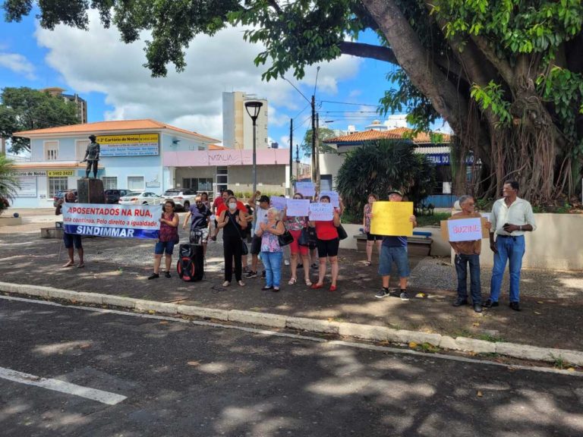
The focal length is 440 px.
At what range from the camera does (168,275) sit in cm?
885

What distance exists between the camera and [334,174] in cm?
3186

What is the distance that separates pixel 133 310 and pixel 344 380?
4.11m

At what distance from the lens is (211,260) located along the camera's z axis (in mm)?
10945

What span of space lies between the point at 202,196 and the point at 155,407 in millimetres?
7339

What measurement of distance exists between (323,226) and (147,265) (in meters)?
4.99

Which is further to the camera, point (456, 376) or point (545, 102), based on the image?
point (545, 102)

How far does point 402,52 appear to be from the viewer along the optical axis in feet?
30.9

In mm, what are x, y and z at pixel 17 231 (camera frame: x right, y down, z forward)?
(-11470, 557, 18250)

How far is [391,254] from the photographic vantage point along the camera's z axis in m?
6.90

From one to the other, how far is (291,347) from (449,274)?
4895mm

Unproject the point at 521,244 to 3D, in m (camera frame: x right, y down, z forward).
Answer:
(3.26, 0.37, 6.15)

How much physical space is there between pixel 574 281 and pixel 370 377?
19.3 ft

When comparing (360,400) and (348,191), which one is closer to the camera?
(360,400)

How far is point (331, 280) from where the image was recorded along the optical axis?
8.36 m

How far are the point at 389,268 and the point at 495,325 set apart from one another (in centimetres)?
181

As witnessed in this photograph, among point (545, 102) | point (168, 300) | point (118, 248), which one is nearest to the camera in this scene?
point (168, 300)

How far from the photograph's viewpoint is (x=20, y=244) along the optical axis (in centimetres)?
1415

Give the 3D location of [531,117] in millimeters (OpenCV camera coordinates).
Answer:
(4983, -2086, 9031)

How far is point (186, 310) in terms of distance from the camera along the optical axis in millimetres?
6641

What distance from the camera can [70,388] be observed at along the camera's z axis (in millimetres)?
3969

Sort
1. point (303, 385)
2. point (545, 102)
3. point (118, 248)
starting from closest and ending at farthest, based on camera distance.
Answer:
1. point (303, 385)
2. point (545, 102)
3. point (118, 248)

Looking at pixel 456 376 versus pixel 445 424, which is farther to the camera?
pixel 456 376
